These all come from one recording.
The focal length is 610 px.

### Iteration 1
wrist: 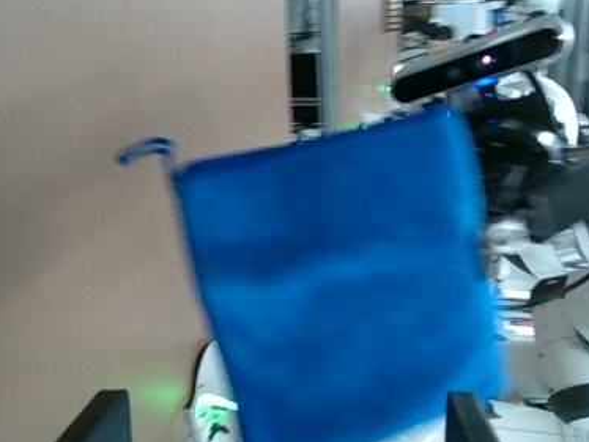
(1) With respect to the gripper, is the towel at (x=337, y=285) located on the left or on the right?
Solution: right

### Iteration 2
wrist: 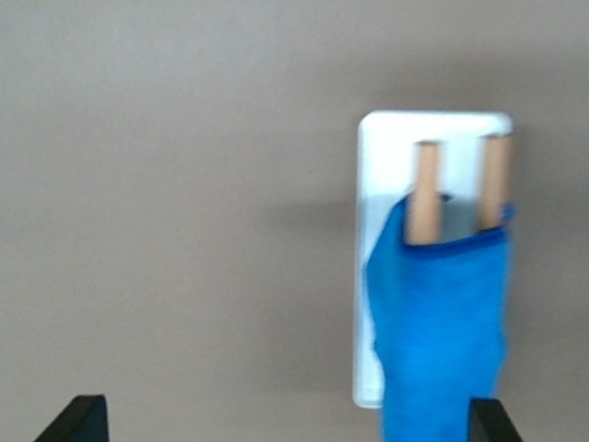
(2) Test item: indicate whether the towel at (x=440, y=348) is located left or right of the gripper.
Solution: right
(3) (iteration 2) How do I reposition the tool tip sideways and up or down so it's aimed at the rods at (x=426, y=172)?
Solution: right: 6.3 cm / up: 6.5 cm
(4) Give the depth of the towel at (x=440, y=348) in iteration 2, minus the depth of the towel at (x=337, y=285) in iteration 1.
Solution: 11.2 cm
